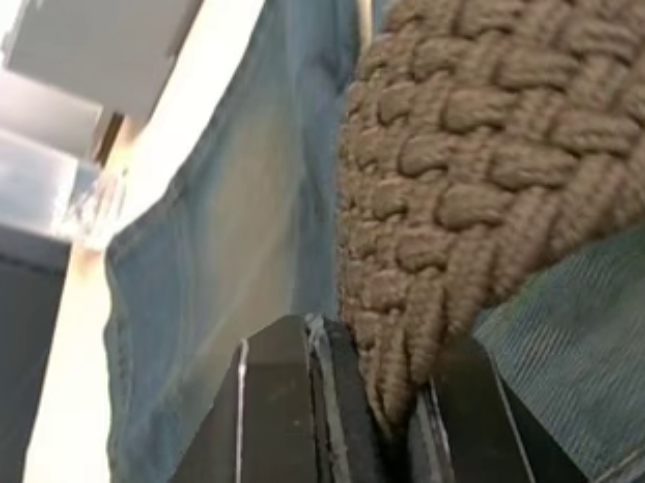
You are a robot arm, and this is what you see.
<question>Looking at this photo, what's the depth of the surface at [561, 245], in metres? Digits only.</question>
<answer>0.065</answer>
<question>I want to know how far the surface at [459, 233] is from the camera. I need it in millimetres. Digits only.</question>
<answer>69</answer>
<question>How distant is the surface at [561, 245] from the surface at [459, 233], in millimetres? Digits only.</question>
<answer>8</answer>
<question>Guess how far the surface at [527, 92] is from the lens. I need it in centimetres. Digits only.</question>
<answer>7.0</answer>
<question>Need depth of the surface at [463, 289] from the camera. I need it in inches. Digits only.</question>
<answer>2.7</answer>
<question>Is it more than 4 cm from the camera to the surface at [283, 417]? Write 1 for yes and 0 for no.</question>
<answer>1</answer>
